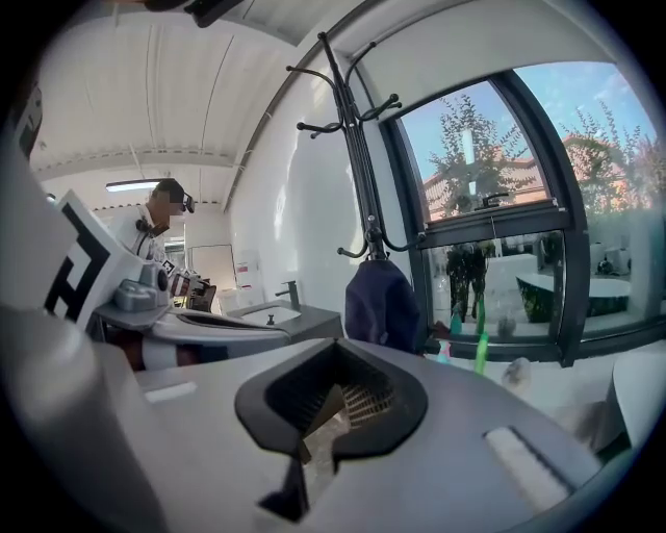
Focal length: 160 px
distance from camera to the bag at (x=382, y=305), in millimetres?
196 mm
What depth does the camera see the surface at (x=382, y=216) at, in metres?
0.316 m
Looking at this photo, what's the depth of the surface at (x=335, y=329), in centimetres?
75.6 cm
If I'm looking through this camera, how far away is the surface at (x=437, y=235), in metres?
0.665 m
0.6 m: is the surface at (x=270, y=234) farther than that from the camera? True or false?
true
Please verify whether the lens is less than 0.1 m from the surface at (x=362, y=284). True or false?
false
